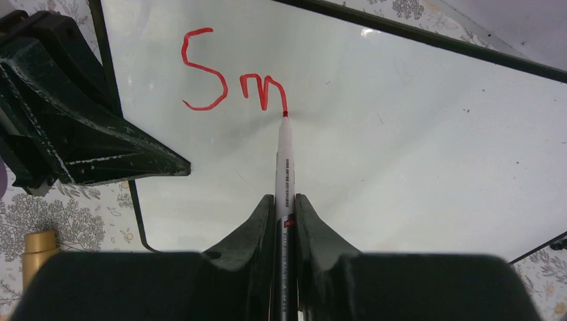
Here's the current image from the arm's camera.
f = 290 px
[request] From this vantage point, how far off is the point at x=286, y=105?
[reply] The depth is 17.9 cm.
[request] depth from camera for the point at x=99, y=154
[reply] That's 19.7 cm.
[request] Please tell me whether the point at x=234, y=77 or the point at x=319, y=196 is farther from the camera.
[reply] Farther: the point at x=319, y=196
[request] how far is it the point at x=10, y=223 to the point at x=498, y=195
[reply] Best guess: 49.8 cm.
